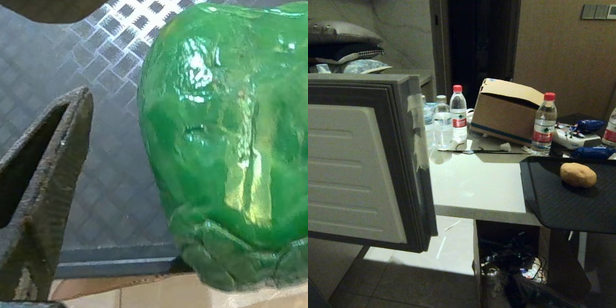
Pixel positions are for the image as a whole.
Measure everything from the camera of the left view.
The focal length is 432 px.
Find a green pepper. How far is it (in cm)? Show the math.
Pixel: (258, 138)
Edges: (248, 7), (272, 286)
Span in pixels = sqrt((272 - 248)**2 + (286 - 7)**2) = 280 px
Actual span ~ 8.3 cm
Distance from the camera = focal length * actual span / span in pixels = 432 * 8.3 / 280 = 12.8 cm
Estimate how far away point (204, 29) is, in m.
0.132
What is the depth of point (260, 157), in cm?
11.7
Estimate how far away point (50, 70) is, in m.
0.216
